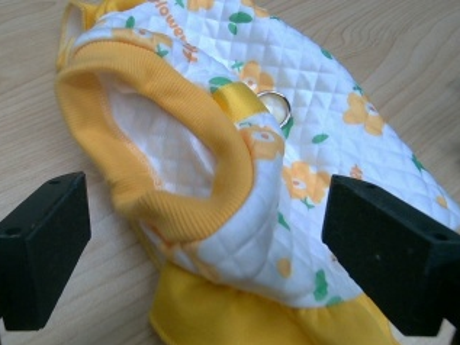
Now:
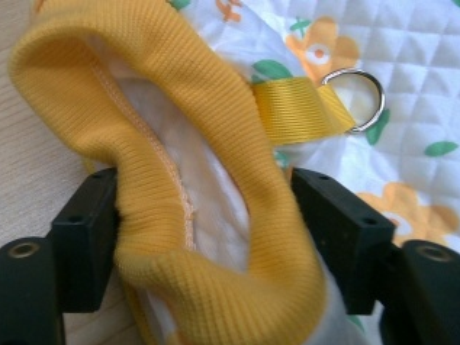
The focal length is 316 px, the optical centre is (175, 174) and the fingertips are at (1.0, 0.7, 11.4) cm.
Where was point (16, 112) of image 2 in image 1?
[49, 118]
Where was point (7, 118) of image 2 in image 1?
[43, 121]
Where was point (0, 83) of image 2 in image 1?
[37, 99]
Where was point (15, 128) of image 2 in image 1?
[48, 128]
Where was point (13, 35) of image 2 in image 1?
[44, 68]
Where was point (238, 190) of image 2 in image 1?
[209, 151]
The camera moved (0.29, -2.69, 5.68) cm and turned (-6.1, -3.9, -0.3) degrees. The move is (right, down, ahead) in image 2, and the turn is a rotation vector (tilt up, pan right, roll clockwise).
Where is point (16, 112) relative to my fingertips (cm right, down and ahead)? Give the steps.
Match in image 1: (49, 118)
Lens distortion: small
Without the rotation = (49, 118) rotated by (6.1, 3.9, 0.3) degrees = (71, 84)
Shift in x = 71 - 16 = 55 px
Pixels from centre = 71 - 175 = -104 px
Depth = (focal length * move right - pixels from centre * move ahead) / shift = (316 * 0.29 - (-104) * 5.68) / 55 = (91.64 - (-590.72)) / 55 = 682.36 / 55 = 12.4 cm
Right of the camera = (x - centre x) * depth / focal length = (16 - 175) * 12.4 / 316 = -6.2 cm
Down from the camera = (y - centre y) * depth / focal length = (112 - 174) * 12.4 / 316 = -2.4 cm
Offset = (right, down, depth) - fingertips = (-6.2, -2.4, 12.4) - (1.0, 0.7, 11.4) = (-7.2, -3.1, 1.0) cm
Is that point where the fingertips would close? no
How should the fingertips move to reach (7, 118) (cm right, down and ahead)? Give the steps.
Match in image 1: (43, 121)
Lens distortion: small
Without the rotation = (43, 121) rotated by (6.1, 3.9, 0.3) degrees = (65, 87)
Shift in x = 65 - 7 = 58 px
Pixels from centre = 65 - 175 = -110 px
Depth = (focal length * move right - pixels from centre * move ahead) / shift = (316 * 0.29 - (-110) * 5.68) / 58 = (91.64 - (-624.8)) / 58 = 716.44 / 58 = 12.4 cm
Right of the camera = (x - centre x) * depth / focal length = (7 - 175) * 12.4 / 316 = -6.6 cm
Down from the camera = (y - centre y) * depth / focal length = (118 - 174) * 12.4 / 316 = -2.2 cm
Offset = (right, down, depth) - fingertips = (-6.6, -2.2, 12.4) - (1.0, 0.7, 11.4) = (-7.6, -2.9, 1.0) cm
Is that point where the fingertips would close? no
